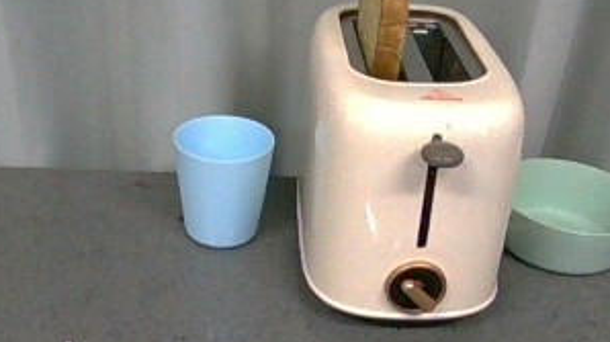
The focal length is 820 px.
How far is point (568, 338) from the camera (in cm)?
55.7
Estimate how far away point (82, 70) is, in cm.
72.3
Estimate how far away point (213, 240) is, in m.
0.63
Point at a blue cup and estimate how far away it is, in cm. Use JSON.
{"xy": [224, 152], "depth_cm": 65.2}
